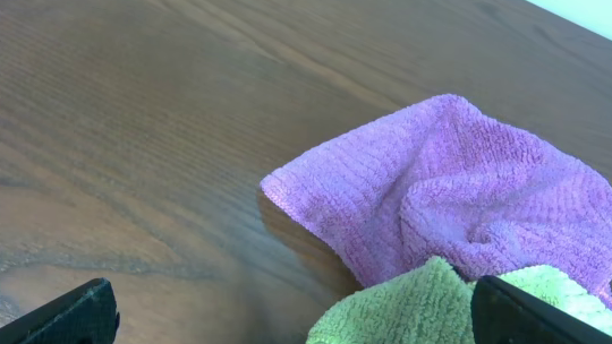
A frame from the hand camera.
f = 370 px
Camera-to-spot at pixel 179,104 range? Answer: 25.0 centimeters
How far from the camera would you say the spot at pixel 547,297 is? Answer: 18.4 centimeters
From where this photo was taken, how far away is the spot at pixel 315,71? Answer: 30.9 centimeters
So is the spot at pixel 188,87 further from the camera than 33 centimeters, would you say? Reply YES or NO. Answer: NO
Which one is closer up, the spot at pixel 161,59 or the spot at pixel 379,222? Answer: The spot at pixel 379,222
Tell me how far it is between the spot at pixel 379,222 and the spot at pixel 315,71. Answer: 15.0 centimeters
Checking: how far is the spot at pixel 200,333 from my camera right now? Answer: 17.8 centimeters
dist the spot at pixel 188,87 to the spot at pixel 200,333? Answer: 16.5 centimeters
